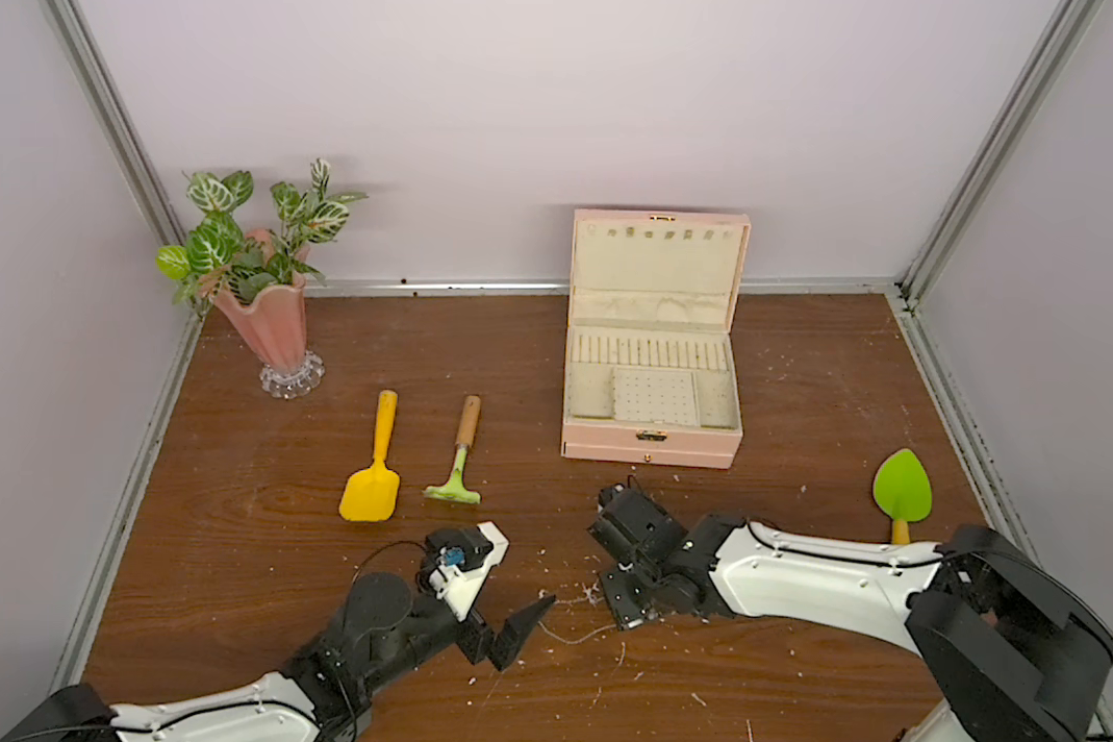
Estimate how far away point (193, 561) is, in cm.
95.1
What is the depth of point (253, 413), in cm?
109.7
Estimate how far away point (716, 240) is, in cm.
101.0
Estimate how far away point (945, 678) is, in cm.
46.9
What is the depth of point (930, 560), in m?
0.499
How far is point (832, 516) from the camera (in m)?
0.983
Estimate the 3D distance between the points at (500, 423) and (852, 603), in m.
0.609
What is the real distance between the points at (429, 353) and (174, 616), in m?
0.494
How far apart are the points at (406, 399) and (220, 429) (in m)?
0.269
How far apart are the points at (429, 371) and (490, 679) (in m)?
0.458
